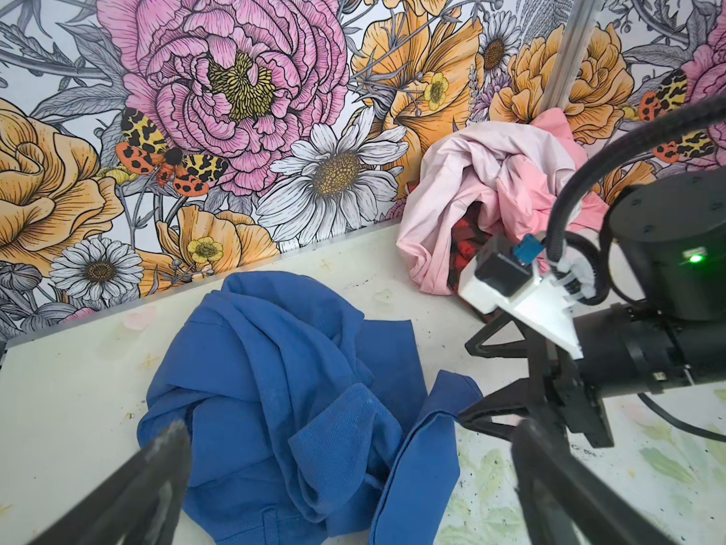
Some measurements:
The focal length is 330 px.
Q: Estimate the camera's range to pixel (x=522, y=463). No need to be exact. Answer in a sentence.
A: The distance between the lens and pixel (x=522, y=463) is 10 centimeters.
Q: Find out if pixel (x=330, y=310) is farther than 20 centimeters from the camera
A: yes
Q: If you stretched a string from pixel (x=522, y=463) straight to pixel (x=324, y=39), how long would it be? No need to be exact. Answer in a sentence.
A: The distance of pixel (x=522, y=463) from pixel (x=324, y=39) is about 58 centimeters.
Q: Along the viewing direction, how far away is pixel (x=611, y=532)? No need to be exact. Answer in a sentence.
A: The depth at pixel (x=611, y=532) is 7 centimeters.
Q: Could you tell me how far apart pixel (x=68, y=272) and pixel (x=611, y=532) really are? No need to be exact. Answer in a sentence.
A: As the crow flies, pixel (x=68, y=272) to pixel (x=611, y=532) is 70 centimeters.
Q: Taking 20 centimeters as the threshold, is pixel (x=68, y=272) beyond it from the camera?
A: yes
Q: Please estimate how far pixel (x=299, y=133) lies from pixel (x=82, y=522). No need to be exact. Answer in a sentence.
A: The distance separating pixel (x=299, y=133) and pixel (x=82, y=522) is roughly 58 centimeters.
